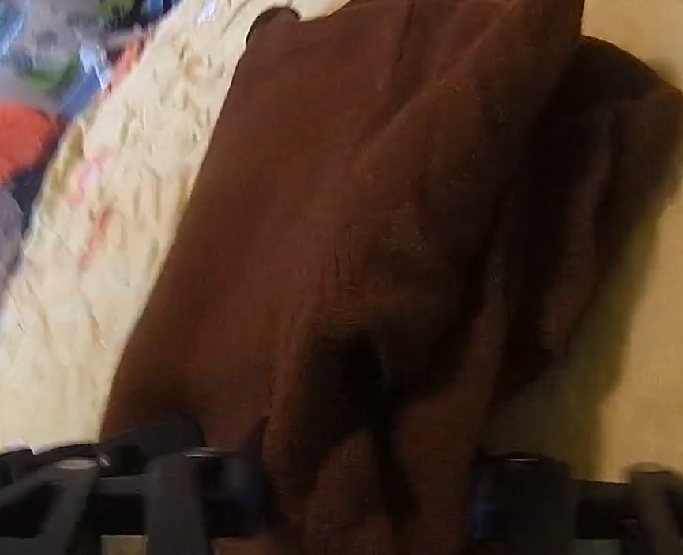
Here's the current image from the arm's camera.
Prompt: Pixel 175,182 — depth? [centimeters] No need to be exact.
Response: Somewhere near 45 cm.

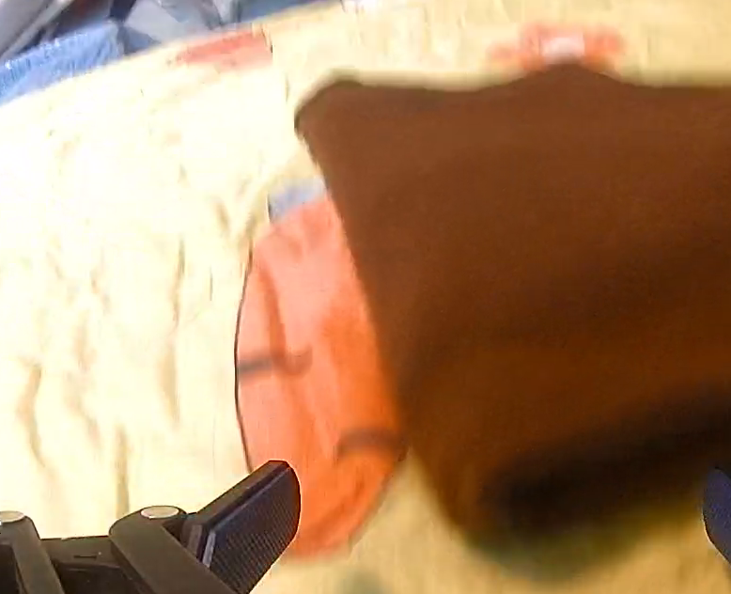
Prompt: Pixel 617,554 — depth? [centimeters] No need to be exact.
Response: Somewhere near 15 cm.

